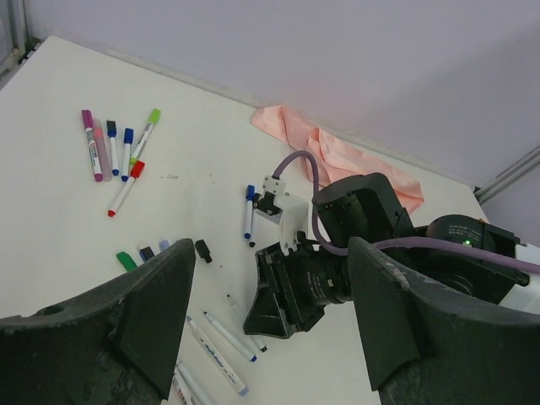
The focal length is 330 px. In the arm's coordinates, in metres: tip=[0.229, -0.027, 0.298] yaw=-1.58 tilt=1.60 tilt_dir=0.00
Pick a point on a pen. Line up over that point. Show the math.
Pen: pixel (214, 322)
Spot straight below the gripper: (161, 385)
Error right in the picture ≈ 0.049 m
Error up in the picture ≈ 0.073 m
Picture right, in the arm's axes = (cos(yaw), sin(yaw)) = (cos(-1.58), sin(-1.58)) = (-0.009, -1.000)
Picture up, in the arm's axes = (-sin(yaw), cos(yaw)) = (1.000, -0.009)
Move = error right · picture right + error up · picture up = 0.049 · (-0.009, -1.000) + 0.073 · (1.000, -0.009) = (0.073, -0.050) m
Target = tip + move = (0.229, -0.027) + (0.073, -0.050) = (0.302, -0.077) m
Distance to move = √(0.073² + (-0.050)²) = 0.088 m
Lined up before the move (within 0.02 m)? 0.088 ≥ 0.02, so no
